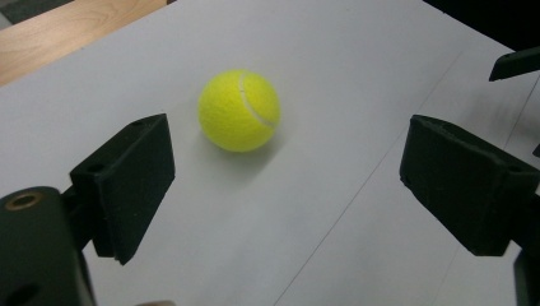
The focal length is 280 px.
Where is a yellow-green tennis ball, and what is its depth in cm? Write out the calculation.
Pixel: (238, 101)
Edges: (239, 70), (239, 151)
Span in pixels = 151 - 70 = 81 px
Real span ≈ 6.1 cm
Distance = focal length * real span / span in pixels = 280 * 6.1 / 81 = 21.1 cm
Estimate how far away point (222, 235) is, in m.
0.21
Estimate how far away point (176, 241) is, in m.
0.20
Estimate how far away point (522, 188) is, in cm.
6.3
